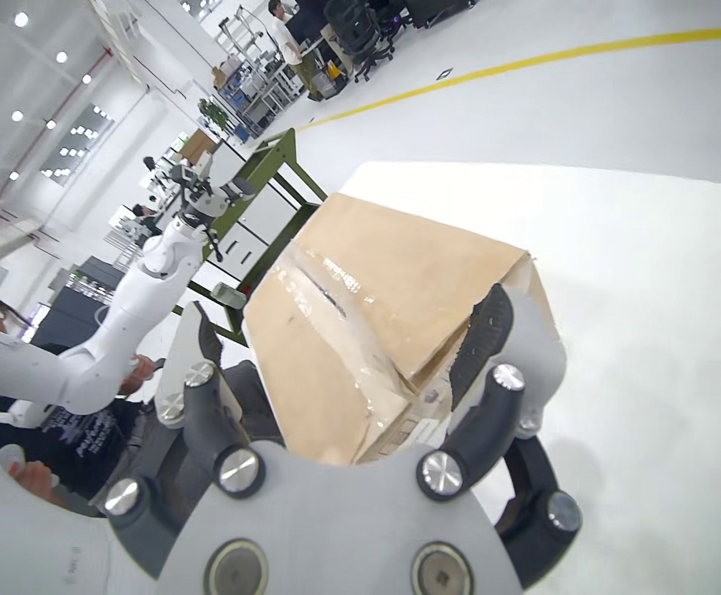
depth at the surface at [366, 411]: 7.7 inches
estimated 3D distance, the surface at [618, 374] to the surface at [77, 64]: 333.3 inches
spatial distance the surface at [366, 411] to the surface at [415, 89]: 109.7 inches
the surface at [488, 429] z distance from camera: 2.4 inches
camera-to-surface at [618, 374] distance: 8.8 inches
sensor-to-surface at [60, 385] distance: 16.8 inches
